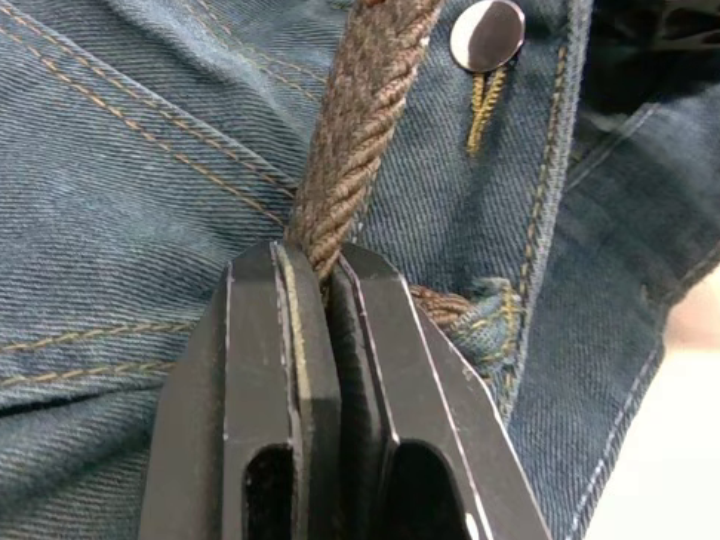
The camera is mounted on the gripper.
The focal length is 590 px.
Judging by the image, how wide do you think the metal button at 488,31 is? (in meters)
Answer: 0.016m
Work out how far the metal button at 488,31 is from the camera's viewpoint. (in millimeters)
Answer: 118mm
